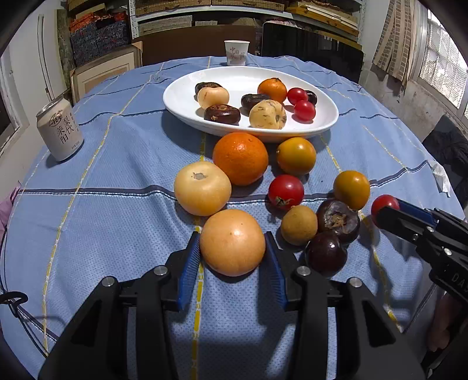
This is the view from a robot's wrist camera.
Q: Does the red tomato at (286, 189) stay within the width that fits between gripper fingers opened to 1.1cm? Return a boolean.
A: false
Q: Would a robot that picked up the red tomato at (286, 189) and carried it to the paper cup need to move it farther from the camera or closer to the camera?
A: farther
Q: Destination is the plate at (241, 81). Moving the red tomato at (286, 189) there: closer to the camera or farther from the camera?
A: farther
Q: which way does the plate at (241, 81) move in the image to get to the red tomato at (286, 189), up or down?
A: down
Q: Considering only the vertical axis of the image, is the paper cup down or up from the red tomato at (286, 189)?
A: up
